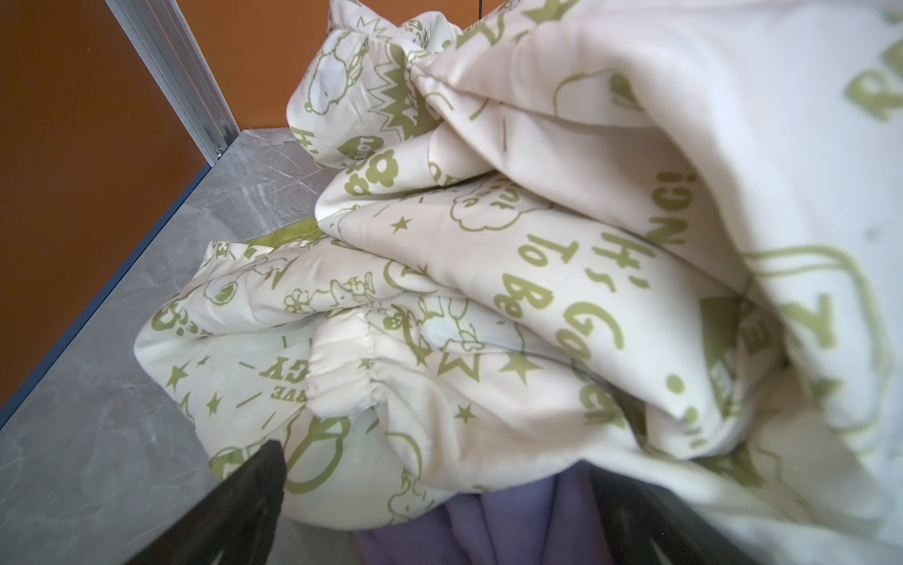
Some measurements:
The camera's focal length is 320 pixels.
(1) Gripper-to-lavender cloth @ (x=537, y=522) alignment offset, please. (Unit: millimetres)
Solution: right 32, down 23
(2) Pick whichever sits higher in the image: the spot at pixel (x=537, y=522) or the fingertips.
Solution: the fingertips
